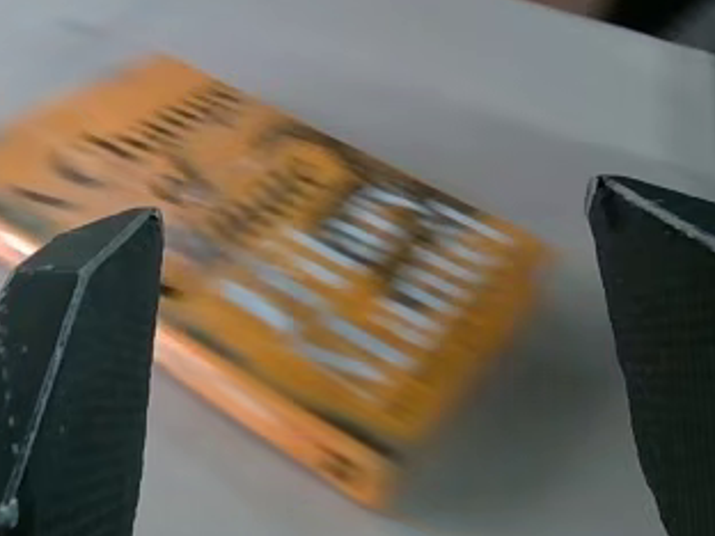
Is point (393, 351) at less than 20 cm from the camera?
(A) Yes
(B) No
B
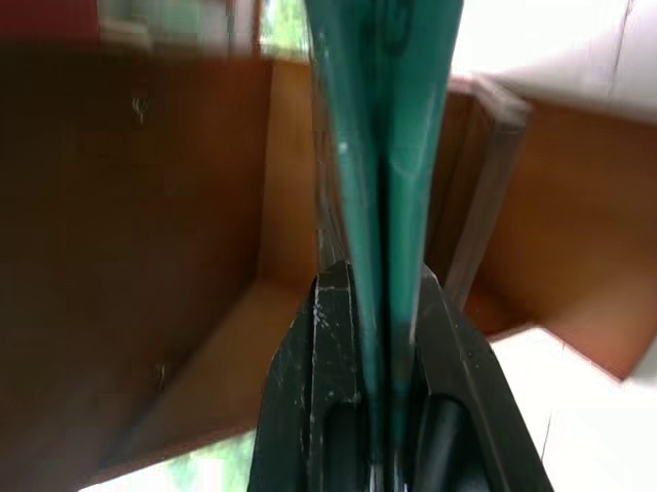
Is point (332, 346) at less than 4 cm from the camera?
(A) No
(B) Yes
A
